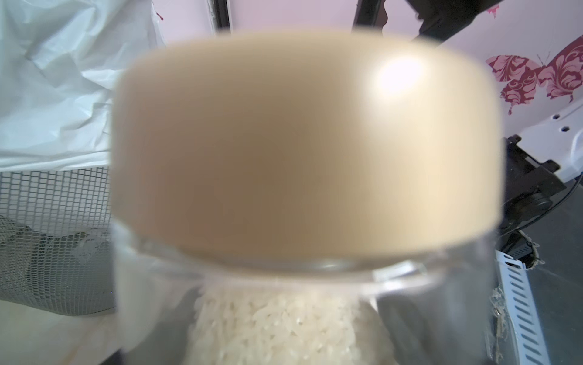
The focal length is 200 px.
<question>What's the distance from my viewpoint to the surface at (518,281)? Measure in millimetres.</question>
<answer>The camera is 303 millimetres from the surface at (518,281).</answer>
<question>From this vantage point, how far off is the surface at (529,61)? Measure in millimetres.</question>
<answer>Around 440 millimetres.</answer>
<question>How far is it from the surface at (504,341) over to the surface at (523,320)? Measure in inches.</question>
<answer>Roughly 1.9 inches.</answer>
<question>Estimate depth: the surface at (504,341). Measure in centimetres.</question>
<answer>Roughly 25.6 centimetres from the viewpoint.</answer>
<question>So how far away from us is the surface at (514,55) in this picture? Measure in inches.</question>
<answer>17.5 inches.</answer>
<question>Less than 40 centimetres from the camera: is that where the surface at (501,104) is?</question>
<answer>Nope.</answer>
